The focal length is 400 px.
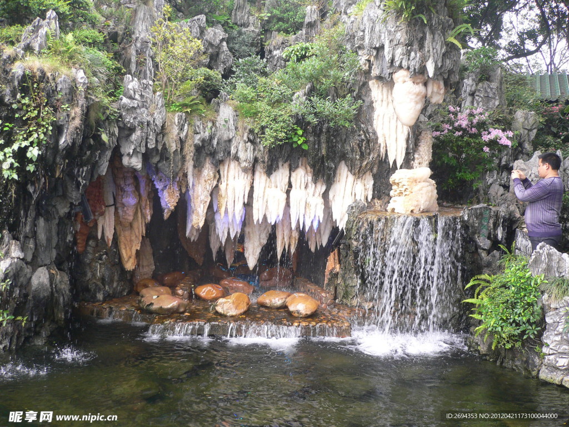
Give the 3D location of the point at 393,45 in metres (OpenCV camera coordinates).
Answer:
(3.20, -4.95, 11.77)

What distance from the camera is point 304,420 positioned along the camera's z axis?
630 cm

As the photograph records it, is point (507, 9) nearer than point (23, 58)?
No

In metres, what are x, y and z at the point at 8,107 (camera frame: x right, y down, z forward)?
(-5.90, -2.28, 8.55)

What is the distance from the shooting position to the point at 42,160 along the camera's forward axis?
8.81m

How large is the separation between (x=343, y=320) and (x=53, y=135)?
27.3 ft

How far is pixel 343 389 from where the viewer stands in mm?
7359

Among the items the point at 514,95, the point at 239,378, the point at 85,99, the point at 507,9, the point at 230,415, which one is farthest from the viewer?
the point at 507,9

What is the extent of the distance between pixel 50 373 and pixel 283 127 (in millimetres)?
8265

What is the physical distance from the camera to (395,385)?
7.53 metres

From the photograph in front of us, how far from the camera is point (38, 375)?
7.48 meters

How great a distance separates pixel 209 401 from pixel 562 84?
2158cm

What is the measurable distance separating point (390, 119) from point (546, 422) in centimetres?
890

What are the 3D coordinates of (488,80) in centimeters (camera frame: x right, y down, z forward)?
(760, -495, 1487)

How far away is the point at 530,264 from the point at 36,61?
11580 millimetres

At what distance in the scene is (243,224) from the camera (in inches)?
571

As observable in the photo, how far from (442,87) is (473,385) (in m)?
8.62

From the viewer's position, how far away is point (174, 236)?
1495 cm

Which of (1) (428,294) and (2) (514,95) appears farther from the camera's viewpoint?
(2) (514,95)

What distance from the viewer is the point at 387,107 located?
12531mm

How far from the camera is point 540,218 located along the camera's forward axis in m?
8.56

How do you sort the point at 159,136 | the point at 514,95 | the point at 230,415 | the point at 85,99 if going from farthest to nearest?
the point at 514,95, the point at 159,136, the point at 85,99, the point at 230,415

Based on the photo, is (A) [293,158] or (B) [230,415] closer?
(B) [230,415]
